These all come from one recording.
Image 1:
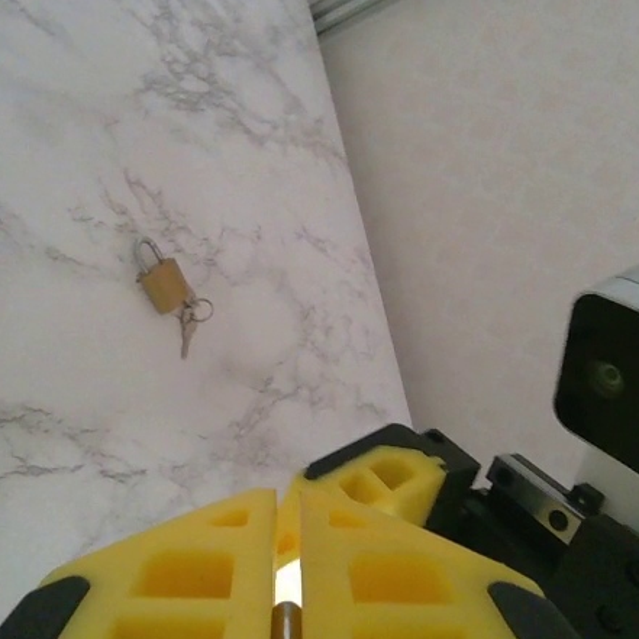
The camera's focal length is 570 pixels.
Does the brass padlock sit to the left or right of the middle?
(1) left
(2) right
1
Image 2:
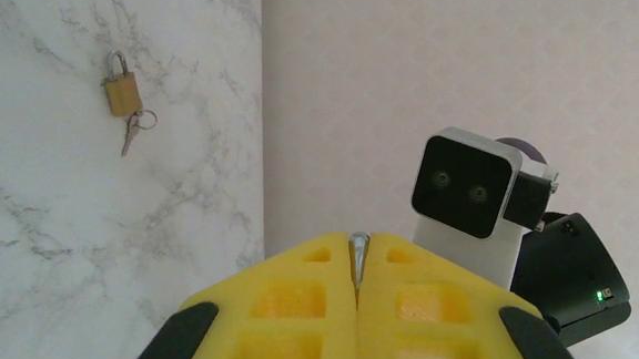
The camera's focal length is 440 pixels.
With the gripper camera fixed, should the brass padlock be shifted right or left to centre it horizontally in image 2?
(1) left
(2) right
2
